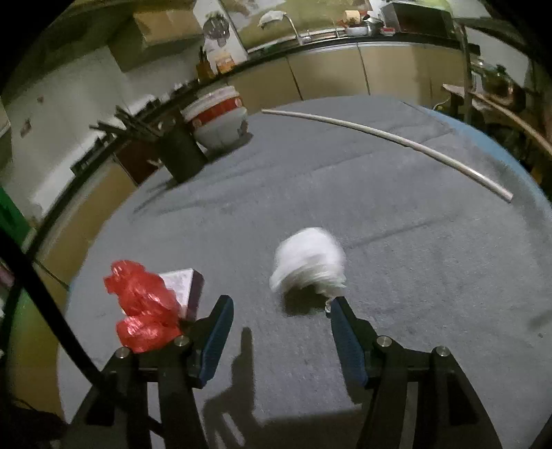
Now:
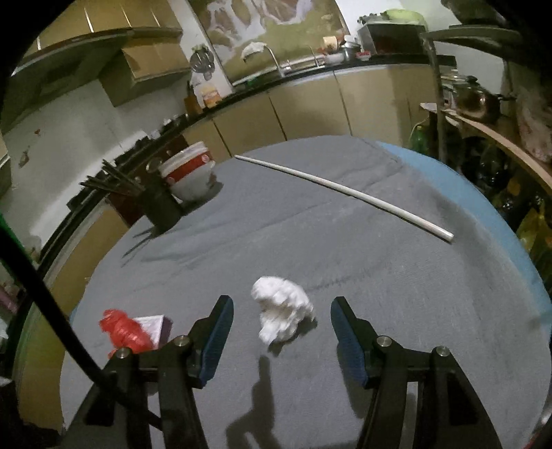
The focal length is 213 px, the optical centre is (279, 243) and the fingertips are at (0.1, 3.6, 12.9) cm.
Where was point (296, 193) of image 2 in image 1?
[341, 141]
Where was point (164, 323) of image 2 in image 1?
[193, 279]
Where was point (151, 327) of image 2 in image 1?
[177, 286]
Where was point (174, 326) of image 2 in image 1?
[206, 284]
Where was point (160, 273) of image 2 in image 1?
[183, 222]
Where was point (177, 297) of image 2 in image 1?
[209, 247]
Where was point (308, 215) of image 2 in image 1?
[355, 162]
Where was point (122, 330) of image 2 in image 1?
[137, 289]
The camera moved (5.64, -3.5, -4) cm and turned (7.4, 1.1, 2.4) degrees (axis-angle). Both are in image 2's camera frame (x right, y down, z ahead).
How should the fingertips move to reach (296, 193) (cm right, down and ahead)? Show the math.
In image 1: (341, 141)
Lens distortion: too large to triangulate
Depth ≈ 31.5 cm
Right of the camera = (x − centre x) × depth / focal length = (296 − 279) × 31.5 / 213 = 2.5 cm
Down from the camera = (y − centre y) × depth / focal length = (193 − 243) × 31.5 / 213 = -7.4 cm
Offset = (right, down, depth) − fingertips = (2.5, -7.4, 31.5) − (0.1, 3.6, 12.9) = (2.4, -11.0, 18.6) cm
Is that point where the fingertips would close? no
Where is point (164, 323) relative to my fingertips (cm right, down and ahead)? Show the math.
In image 1: (193, 279)
Lens distortion: too large to triangulate
Depth ≈ 20.8 cm
Right of the camera ≈ -13.4 cm
Down from the camera ≈ 9.3 cm
Offset = (right, down, depth) − fingertips = (-13.4, 9.3, 20.8) − (0.1, 3.6, 12.9) = (-13.5, 5.7, 7.9) cm
Is that point where the fingertips would close? no
